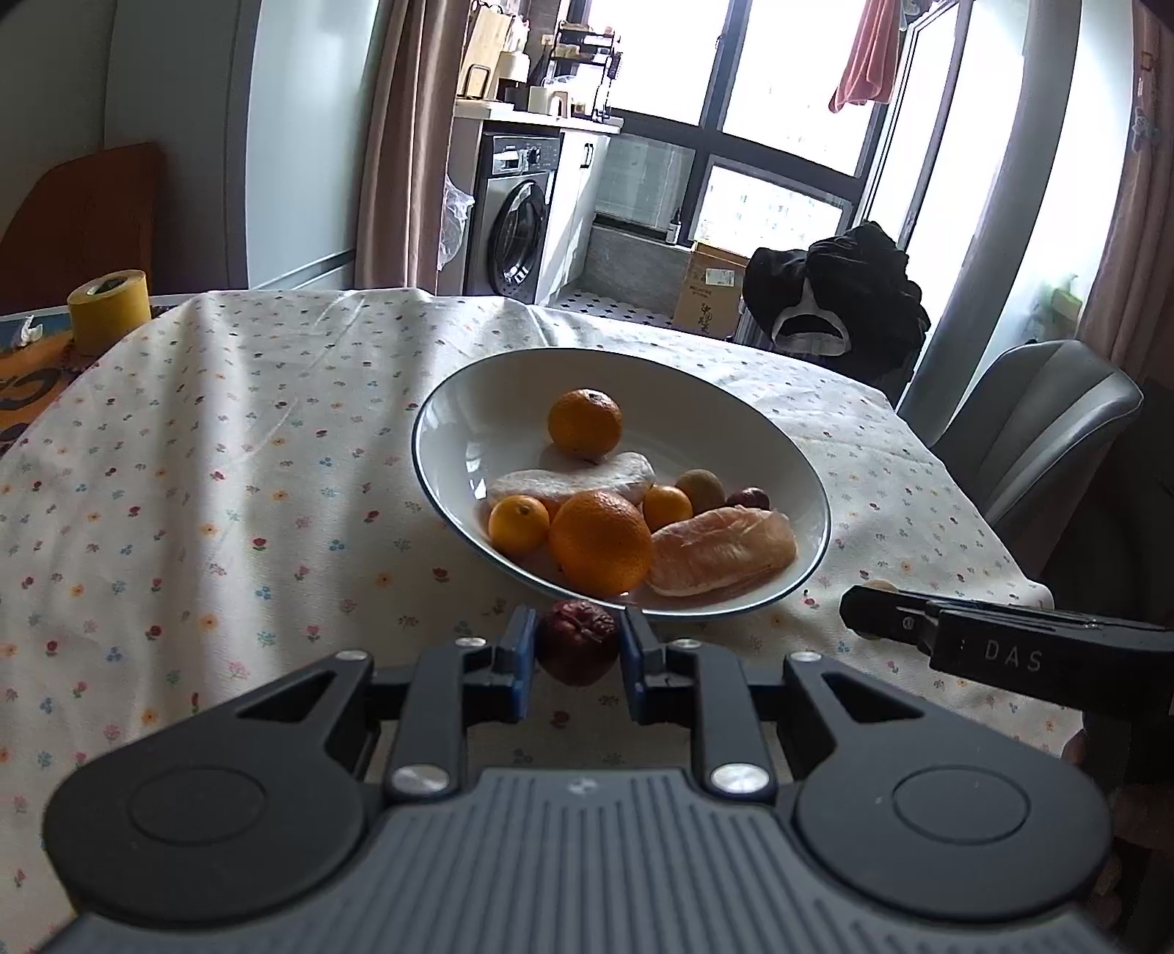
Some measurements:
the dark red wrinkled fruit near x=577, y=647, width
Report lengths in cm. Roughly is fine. 2
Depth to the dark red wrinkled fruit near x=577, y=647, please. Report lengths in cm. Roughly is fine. 13
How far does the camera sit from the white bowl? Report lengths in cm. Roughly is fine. 28
